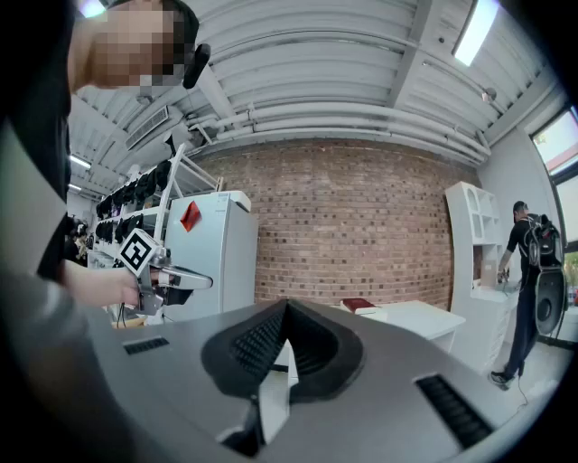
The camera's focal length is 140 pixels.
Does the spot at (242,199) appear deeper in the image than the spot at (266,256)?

No

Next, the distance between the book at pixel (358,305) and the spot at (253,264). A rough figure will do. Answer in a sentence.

It comes to 0.90 m.

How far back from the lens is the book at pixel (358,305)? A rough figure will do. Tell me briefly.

0.82 m from the camera.

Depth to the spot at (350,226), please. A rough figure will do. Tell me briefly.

1.22 m from the camera.

